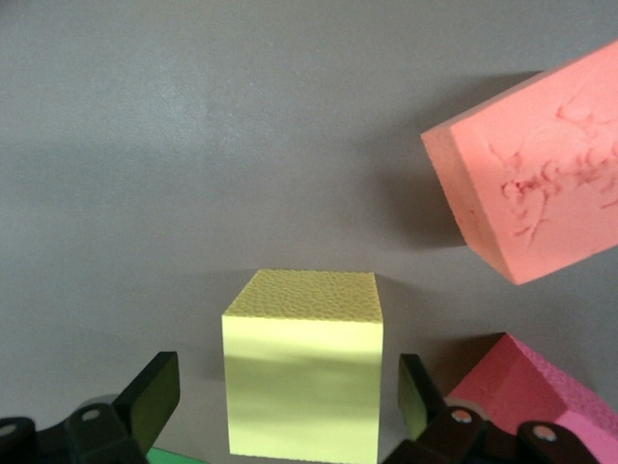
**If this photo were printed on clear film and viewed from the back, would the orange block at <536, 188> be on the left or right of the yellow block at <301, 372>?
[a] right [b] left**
[b] left

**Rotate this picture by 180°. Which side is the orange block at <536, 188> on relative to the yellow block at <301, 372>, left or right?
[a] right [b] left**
[b] left

